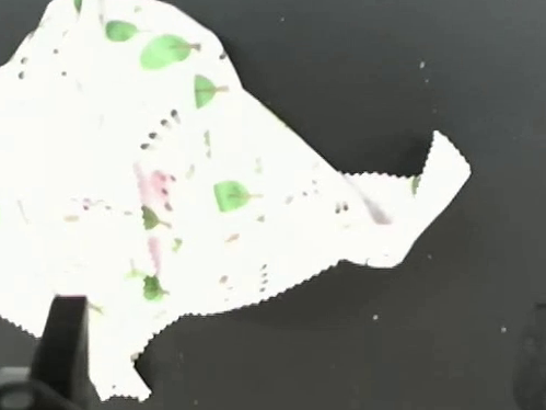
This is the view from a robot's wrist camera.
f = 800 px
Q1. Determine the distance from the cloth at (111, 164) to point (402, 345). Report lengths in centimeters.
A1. approximately 13.4 cm

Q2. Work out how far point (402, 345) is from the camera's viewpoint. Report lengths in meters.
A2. approximately 0.316 m

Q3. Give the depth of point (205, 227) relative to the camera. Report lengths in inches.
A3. approximately 11.5 in

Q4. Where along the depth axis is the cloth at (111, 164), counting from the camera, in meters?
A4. approximately 0.264 m

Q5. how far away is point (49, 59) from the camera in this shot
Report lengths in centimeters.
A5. approximately 26.3 cm

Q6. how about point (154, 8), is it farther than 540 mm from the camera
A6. nope

